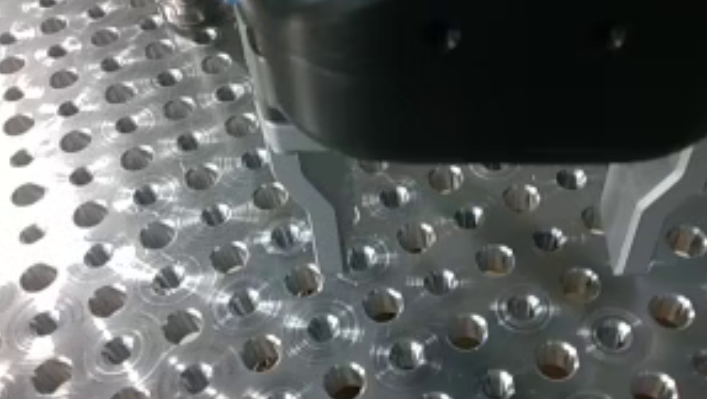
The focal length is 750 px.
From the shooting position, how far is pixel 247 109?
0.707 ft

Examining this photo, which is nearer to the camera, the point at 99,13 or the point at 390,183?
the point at 390,183

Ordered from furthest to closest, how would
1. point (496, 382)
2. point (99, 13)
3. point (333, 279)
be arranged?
point (99, 13) > point (333, 279) > point (496, 382)

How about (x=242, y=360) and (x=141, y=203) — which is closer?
(x=242, y=360)

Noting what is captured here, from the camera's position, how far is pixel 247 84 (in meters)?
0.222

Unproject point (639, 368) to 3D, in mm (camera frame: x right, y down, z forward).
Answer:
(59, 35, 150)

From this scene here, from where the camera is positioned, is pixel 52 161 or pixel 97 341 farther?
pixel 52 161

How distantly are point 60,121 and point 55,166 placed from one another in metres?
0.018

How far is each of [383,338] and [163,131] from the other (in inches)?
3.60

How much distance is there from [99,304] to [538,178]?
10.9cm

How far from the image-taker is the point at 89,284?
18.4 centimetres

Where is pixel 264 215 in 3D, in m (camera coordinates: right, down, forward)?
(-0.022, 0.004, 0.190)

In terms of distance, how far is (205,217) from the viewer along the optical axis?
19.2 centimetres

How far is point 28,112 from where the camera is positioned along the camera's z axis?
226mm

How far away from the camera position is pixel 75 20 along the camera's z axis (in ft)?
0.825

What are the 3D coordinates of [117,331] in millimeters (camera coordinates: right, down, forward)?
(-53, 30, 174)

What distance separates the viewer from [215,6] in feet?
0.806

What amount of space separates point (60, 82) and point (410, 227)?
4.70 inches

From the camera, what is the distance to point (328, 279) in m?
0.175

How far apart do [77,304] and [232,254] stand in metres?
0.036

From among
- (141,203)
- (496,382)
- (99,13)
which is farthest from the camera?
(99,13)

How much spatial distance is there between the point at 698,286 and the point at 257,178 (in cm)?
11.1

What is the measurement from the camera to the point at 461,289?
6.63 inches
